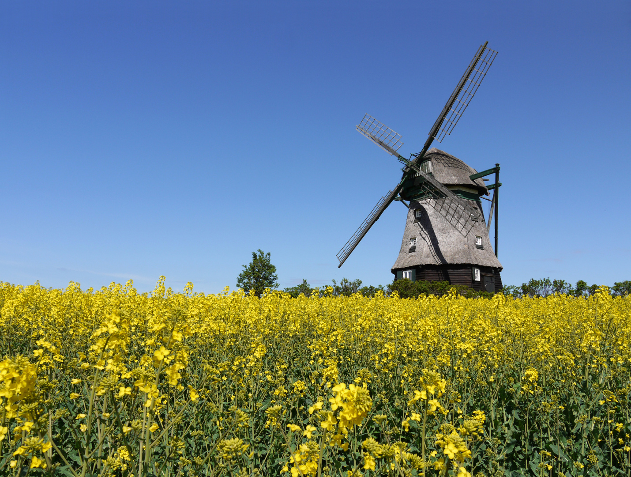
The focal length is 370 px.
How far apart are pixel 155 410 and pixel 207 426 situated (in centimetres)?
133

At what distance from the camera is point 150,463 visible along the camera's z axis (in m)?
3.93

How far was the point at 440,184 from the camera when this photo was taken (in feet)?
104

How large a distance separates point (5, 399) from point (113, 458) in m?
0.95

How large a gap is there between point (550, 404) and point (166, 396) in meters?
4.73

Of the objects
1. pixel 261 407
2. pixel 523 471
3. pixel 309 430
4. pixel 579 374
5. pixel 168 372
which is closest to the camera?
pixel 309 430

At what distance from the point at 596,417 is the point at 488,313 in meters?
7.44

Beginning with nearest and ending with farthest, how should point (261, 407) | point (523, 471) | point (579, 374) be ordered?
point (523, 471)
point (261, 407)
point (579, 374)

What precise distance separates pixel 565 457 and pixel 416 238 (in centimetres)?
3001

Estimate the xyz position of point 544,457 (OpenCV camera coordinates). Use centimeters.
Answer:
(268, 256, 435)

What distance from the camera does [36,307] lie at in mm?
9617

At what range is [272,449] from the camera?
4156 mm

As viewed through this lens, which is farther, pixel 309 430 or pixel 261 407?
pixel 261 407

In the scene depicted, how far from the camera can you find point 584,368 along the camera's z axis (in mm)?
6398

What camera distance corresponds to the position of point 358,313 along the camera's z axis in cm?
1077

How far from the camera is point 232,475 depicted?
3.03 metres

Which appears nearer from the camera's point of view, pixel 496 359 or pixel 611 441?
pixel 611 441

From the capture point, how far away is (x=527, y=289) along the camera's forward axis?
3806 centimetres

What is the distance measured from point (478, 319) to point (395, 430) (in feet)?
16.9

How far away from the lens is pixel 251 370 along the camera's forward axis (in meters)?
5.39

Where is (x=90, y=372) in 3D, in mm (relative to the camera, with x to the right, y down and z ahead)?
(-3347, 1983, 5516)

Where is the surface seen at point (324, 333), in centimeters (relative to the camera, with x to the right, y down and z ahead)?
(17, 183, 716)

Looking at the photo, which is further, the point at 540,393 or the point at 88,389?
the point at 540,393
